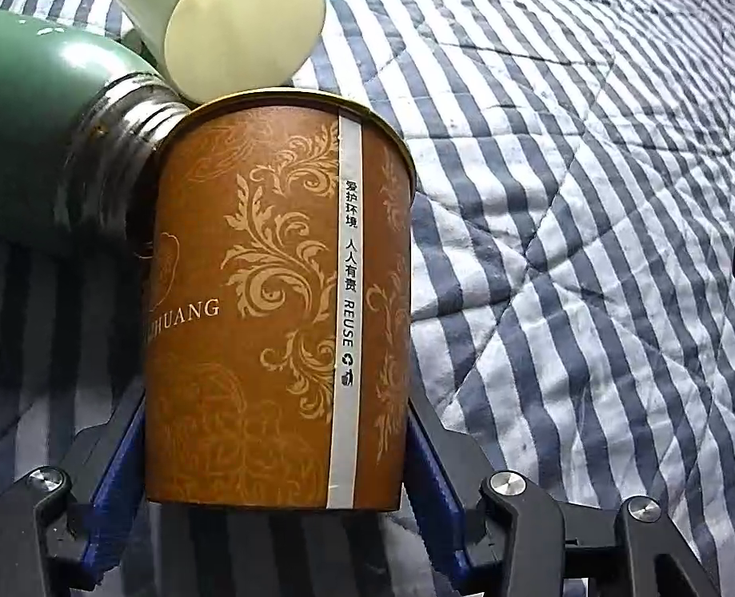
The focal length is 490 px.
Please tell me the depth of the surface at <619, 428> as seen from the camera.
A) 16.1 cm B) 7.6 cm
Answer: A) 16.1 cm
What's the depth of the surface at <488, 478> in this frame?
A) 4.4 cm B) 8.8 cm
Answer: B) 8.8 cm
From where the camera sits, does the surface at <521, 122> lie nearer than the surface at <31, 539>?
A) No B) Yes
Answer: A) No
Estimate the distance that separates the surface at <486, 270> and the surface at <169, 334>.
A) 12.5 cm B) 20.9 cm
Answer: A) 12.5 cm
